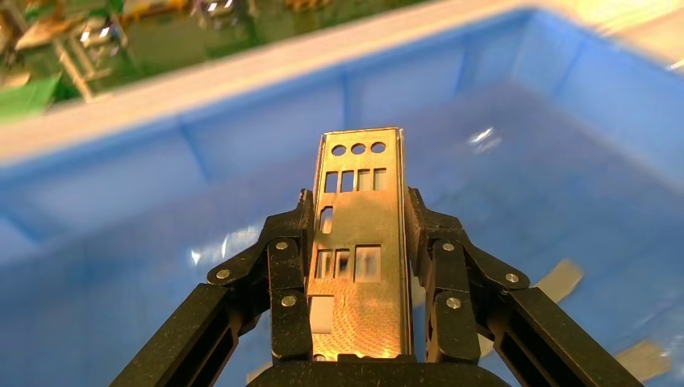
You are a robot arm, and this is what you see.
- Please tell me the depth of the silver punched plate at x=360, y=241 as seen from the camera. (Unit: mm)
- 160 mm
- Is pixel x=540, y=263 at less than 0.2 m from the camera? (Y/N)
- N
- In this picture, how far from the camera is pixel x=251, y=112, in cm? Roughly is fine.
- 29 cm
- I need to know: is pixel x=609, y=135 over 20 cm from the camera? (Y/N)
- Y
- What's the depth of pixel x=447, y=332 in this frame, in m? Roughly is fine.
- 0.09 m
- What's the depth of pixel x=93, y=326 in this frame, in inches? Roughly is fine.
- 10 in
